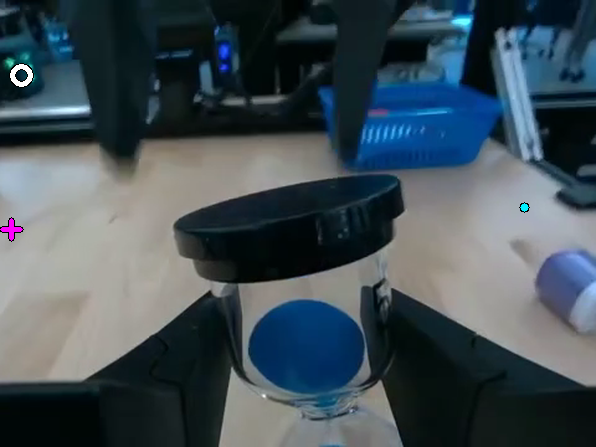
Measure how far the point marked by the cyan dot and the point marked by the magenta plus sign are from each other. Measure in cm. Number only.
41.3

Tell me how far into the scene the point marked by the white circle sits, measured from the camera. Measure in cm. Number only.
396.5

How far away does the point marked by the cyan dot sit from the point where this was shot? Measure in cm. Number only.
33.7

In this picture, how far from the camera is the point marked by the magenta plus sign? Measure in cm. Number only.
30.3

